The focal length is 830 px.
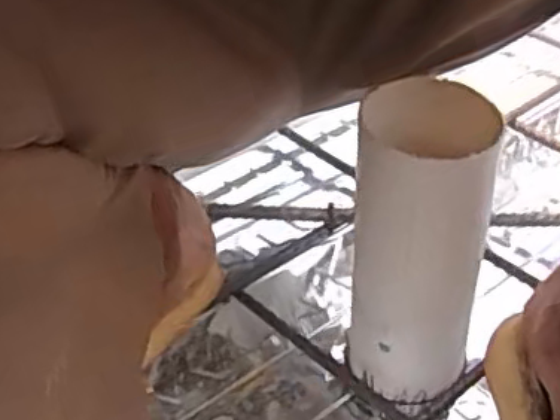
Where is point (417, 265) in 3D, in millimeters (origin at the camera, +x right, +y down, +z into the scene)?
(74, 30, 443)

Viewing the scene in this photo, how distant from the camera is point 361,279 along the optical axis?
487 millimetres

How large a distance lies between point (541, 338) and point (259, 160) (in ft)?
1.12

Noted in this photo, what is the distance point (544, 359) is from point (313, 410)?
0.17m

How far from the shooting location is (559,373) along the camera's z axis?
39.1cm

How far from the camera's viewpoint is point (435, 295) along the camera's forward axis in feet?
1.49

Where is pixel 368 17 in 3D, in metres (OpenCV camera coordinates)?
(0.038, -0.081, 0.365)

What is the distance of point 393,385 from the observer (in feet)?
1.64

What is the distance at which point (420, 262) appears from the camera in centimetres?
44.1

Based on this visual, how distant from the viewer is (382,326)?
18.97 inches

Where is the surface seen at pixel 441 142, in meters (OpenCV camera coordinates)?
(0.080, -0.033, 0.413)

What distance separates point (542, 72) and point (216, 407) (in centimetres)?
47.8

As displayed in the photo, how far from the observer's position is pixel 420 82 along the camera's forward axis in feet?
1.43

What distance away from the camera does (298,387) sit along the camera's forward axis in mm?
543

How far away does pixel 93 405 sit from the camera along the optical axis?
0.34m

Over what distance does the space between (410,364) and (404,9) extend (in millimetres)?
222
